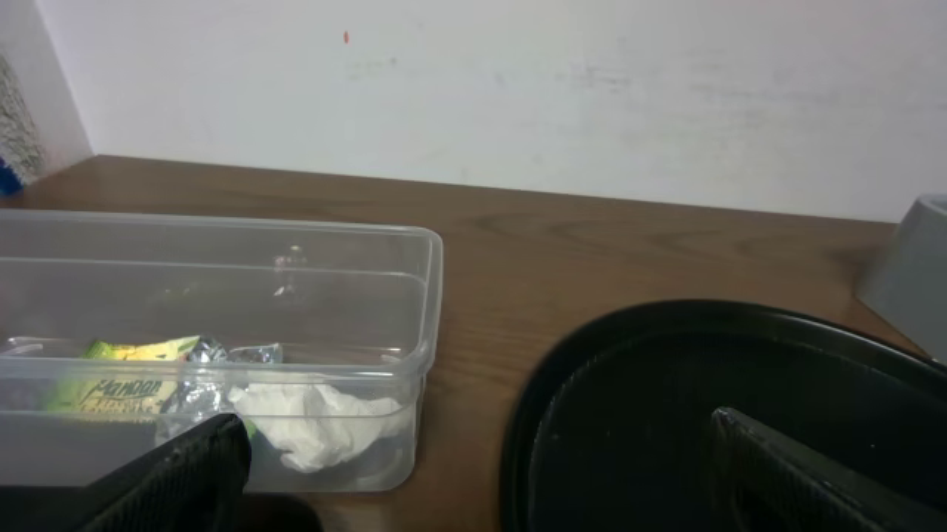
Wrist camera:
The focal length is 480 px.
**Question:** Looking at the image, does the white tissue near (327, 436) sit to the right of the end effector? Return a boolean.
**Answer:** False

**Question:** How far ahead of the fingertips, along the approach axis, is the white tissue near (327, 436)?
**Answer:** 0.112 meters.

